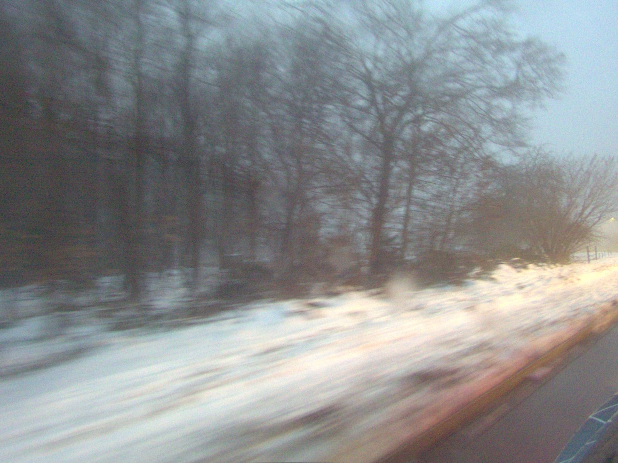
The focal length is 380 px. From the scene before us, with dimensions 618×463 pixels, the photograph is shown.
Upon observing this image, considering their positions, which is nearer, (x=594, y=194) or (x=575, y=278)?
(x=575, y=278)

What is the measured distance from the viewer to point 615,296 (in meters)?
8.10

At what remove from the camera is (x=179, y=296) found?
12.5 metres

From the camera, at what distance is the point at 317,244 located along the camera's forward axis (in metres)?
8.04

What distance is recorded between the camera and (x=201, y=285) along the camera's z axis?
298 inches

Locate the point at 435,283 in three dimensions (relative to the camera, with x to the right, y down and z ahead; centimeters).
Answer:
(345, 136, 1073)

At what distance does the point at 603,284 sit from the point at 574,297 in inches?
128

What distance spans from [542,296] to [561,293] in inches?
41.4

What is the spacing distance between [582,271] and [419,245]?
6.39m

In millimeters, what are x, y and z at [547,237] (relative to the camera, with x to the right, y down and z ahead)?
(11940, 280, 19745)

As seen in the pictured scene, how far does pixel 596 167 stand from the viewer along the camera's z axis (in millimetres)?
18277

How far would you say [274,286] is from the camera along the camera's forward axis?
722 cm

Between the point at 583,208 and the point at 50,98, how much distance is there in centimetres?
2056

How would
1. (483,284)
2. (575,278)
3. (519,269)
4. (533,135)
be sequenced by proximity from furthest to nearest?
(533,135)
(519,269)
(575,278)
(483,284)

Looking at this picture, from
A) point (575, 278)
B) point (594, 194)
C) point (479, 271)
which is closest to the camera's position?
point (479, 271)

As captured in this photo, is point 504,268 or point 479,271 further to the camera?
point 504,268

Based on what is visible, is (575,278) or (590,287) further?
(575,278)

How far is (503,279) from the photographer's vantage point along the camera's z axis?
9970mm

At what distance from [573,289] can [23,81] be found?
36.8ft

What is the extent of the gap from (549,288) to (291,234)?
243 inches

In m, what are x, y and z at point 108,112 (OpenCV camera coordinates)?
(-1.77, -1.01, 3.29)

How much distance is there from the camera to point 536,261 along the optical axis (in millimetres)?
13686

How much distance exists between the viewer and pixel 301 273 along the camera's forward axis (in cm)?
701
